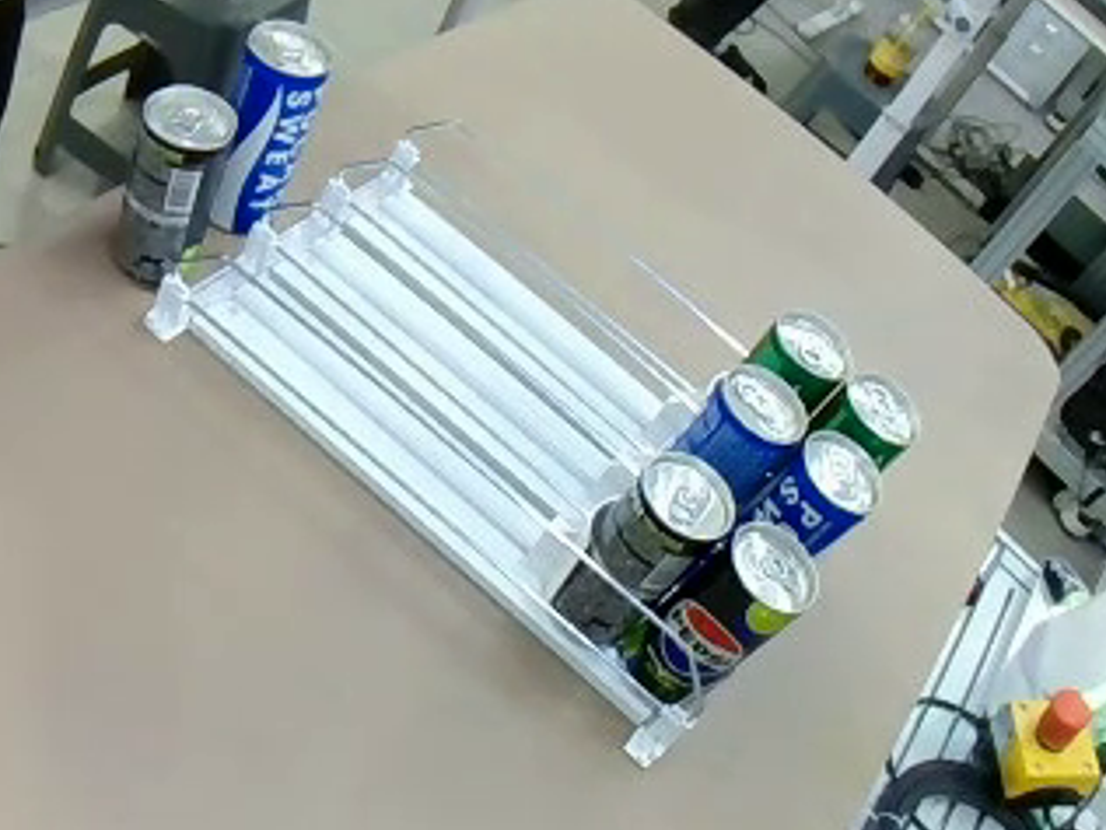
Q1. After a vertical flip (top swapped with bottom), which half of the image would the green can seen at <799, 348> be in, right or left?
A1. Right.

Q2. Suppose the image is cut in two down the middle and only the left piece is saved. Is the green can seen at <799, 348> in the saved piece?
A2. No.

